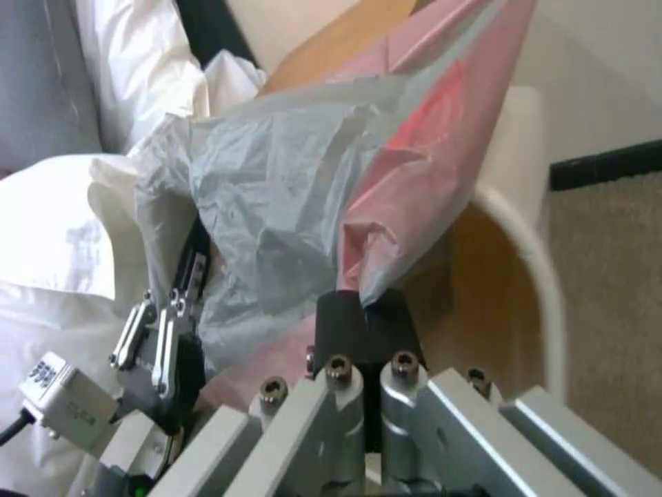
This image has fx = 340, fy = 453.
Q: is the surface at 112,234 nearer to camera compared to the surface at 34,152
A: Yes.
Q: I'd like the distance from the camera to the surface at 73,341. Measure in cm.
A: 46.9 cm.
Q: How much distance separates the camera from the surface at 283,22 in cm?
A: 76.9 cm.
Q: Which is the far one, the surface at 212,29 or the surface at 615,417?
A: The surface at 212,29.
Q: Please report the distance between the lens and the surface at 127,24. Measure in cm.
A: 66.3 cm.
